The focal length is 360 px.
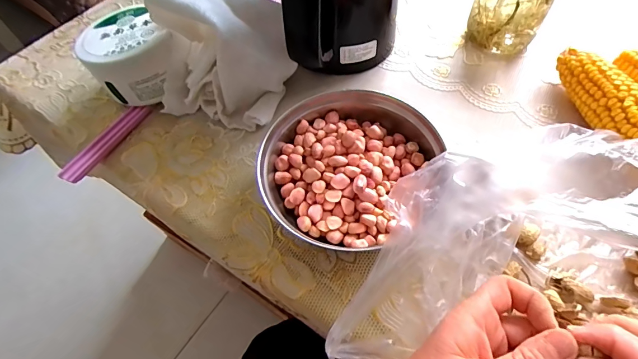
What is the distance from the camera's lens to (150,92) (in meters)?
0.347

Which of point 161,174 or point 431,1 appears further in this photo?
point 431,1

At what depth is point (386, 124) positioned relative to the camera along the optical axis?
33.2 centimetres

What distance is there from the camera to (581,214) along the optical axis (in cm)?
19.6

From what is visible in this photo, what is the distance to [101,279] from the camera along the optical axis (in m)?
1.086

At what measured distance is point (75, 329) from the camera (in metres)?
1.117

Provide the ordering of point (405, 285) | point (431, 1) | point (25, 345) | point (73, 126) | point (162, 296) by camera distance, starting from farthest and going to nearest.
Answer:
point (25, 345) > point (162, 296) > point (431, 1) > point (73, 126) > point (405, 285)

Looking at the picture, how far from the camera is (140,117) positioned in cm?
36.2

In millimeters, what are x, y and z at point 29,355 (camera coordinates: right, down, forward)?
(-810, 492, 1068)

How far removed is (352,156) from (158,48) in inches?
8.10

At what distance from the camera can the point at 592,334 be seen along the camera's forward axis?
6.70 inches

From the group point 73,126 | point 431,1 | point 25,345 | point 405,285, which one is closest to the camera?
point 405,285

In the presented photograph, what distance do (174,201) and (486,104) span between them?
31.0 centimetres

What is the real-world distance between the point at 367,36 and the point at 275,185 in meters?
0.189

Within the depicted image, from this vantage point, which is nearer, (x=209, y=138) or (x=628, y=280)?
(x=628, y=280)

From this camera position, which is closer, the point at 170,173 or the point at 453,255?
the point at 453,255

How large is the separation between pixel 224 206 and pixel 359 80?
19.4 cm

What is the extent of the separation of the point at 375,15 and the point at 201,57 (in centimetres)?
17.8

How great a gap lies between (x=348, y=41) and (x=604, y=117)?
0.243m

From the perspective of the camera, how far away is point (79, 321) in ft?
3.662

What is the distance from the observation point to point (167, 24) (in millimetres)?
328

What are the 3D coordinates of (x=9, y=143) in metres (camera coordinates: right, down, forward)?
(-0.394, -0.047, 0.479)

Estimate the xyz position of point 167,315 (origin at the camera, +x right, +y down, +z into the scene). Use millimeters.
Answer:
(-308, 278, 761)
